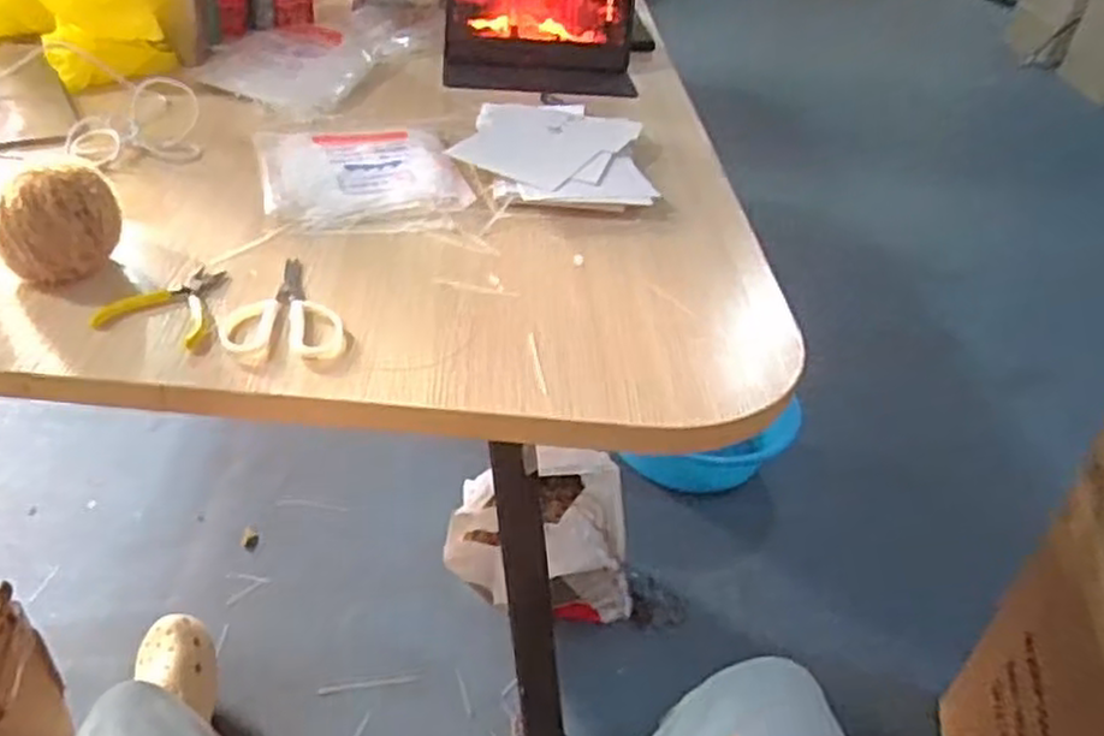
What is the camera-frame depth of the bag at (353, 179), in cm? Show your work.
Edge pixels: (262, 197), (473, 190)
True size parallel to the image plane ≈ 21.9 cm
Size in pixels = sqrt((473 - 262)^2 + (197 - 190)^2) = 211 px
Focal length ≈ 870 px
Distance from the camera = focal length * true size / size in pixels = 870 * 21.9 / 211 = 90.3 cm
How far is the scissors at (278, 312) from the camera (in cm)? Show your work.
Edge pixels: (219, 345), (303, 266)
True size parallel to the image plane ≈ 9.5 cm
Size in pixels = sqrt((303 - 219)^2 + (345 - 266)^2) = 115 px
Distance from the camera = focal length * true size / size in pixels = 870 * 9.5 / 115 = 71.9 cm
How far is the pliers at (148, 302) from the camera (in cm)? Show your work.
Edge pixels: (97, 310), (210, 334)
True size parallel to the image plane ≈ 9.3 cm
Size in pixels = sqrt((210 - 97)^2 + (334 - 310)^2) = 116 px
Distance from the camera = focal length * true size / size in pixels = 870 * 9.3 / 116 = 69.8 cm
